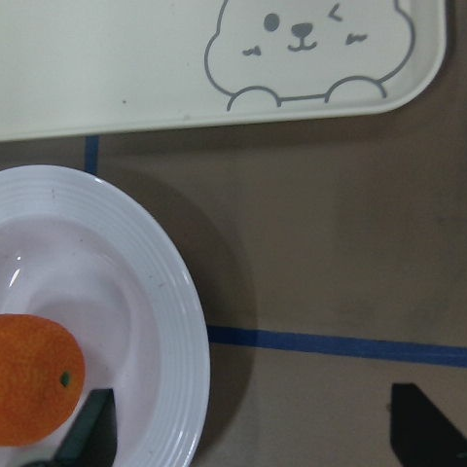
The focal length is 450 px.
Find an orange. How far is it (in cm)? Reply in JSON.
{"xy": [9, 378], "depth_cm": 22.7}
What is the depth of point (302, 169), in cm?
25.0
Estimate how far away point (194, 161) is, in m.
0.270
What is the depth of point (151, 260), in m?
0.243
